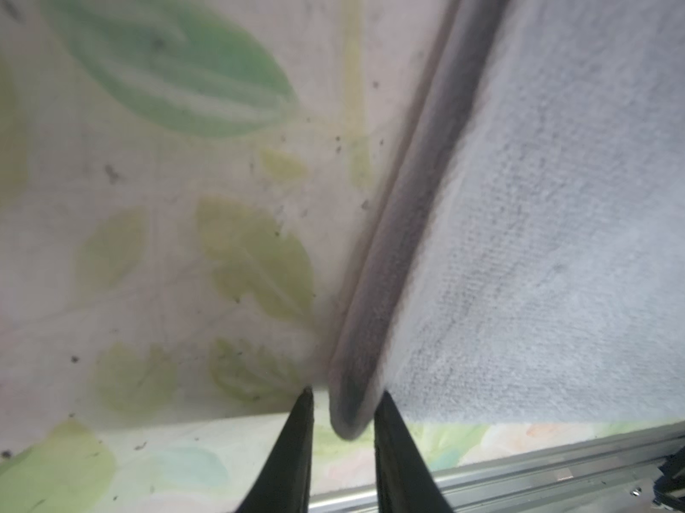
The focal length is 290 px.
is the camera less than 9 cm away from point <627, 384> Nope.
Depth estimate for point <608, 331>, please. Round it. 10 cm.
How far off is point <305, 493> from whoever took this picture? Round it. 8 cm.
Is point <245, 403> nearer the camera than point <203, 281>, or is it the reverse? Point <203, 281>.
